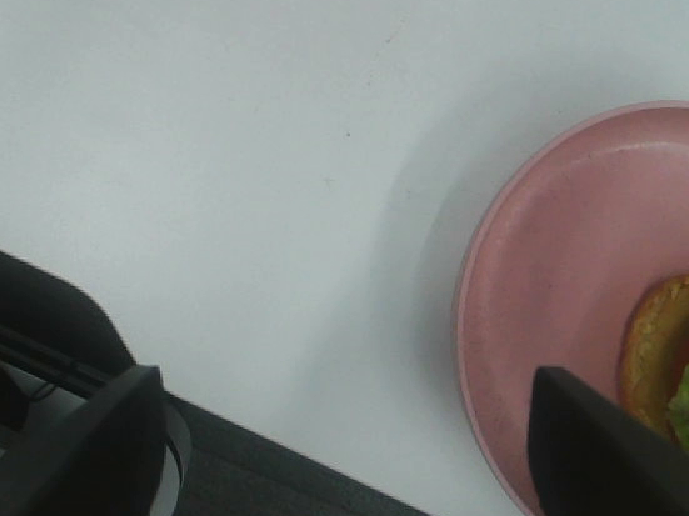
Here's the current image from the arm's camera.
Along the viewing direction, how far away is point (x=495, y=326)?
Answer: 0.287 m
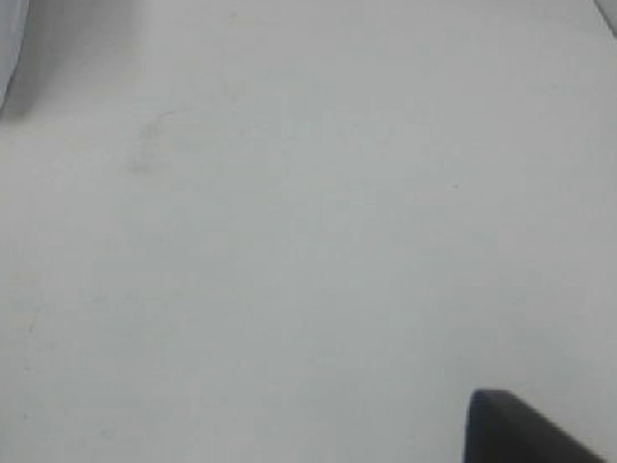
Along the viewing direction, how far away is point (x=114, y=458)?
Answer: 0.374 m
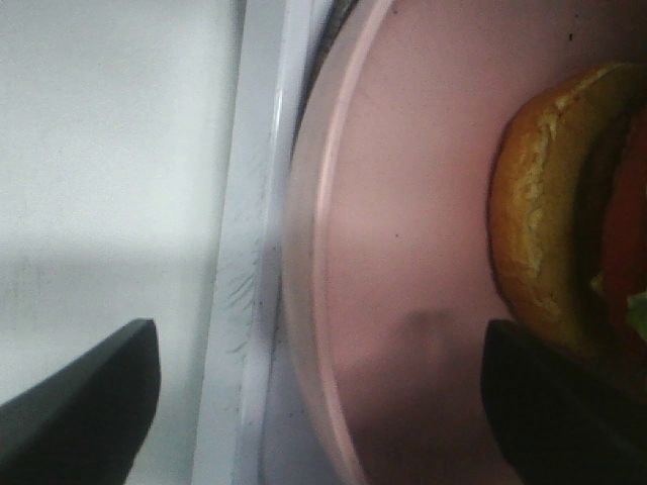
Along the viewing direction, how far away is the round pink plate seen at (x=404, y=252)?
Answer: 0.165 m
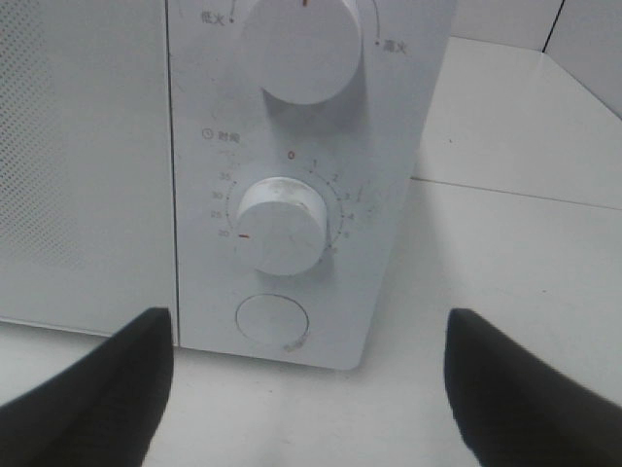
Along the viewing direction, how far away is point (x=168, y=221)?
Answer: 0.210 m
